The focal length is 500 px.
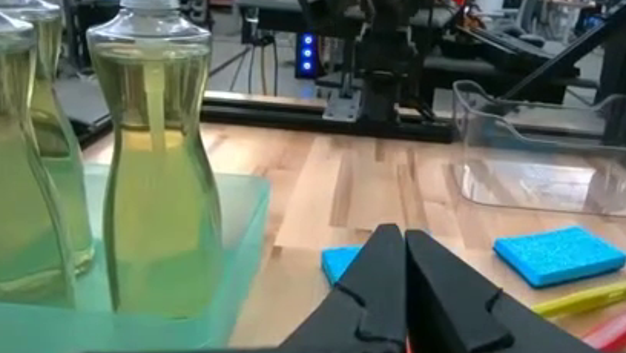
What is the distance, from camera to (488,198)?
532 millimetres

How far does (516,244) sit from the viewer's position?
17.13 inches

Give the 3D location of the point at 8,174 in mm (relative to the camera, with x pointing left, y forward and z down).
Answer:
(163, 283, -1)

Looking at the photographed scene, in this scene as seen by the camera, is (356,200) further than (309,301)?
Yes

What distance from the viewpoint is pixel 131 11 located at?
25.6cm

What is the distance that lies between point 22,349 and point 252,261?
149 millimetres

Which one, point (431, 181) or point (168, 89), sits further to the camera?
point (431, 181)

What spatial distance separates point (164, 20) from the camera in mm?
260

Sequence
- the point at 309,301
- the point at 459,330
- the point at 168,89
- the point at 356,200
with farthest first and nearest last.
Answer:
the point at 356,200
the point at 309,301
the point at 168,89
the point at 459,330

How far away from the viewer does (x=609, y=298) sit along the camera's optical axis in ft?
1.195

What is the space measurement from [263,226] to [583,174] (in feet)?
1.154

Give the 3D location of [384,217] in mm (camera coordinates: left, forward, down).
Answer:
(-72, 495, 41)

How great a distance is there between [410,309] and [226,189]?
0.340 metres

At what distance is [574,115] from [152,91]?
1.846ft

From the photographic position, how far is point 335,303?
71 mm

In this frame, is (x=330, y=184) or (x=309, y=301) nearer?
(x=309, y=301)

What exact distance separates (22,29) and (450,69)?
30.15 inches

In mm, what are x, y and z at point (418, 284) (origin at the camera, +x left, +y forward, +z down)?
(-18, 82, 18)

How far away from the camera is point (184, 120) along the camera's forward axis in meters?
0.277

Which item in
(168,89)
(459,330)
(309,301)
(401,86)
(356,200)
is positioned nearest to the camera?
(459,330)

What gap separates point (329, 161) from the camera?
609 mm

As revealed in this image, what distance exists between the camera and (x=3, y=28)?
25.7 cm

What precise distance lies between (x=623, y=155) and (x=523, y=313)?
0.531 metres
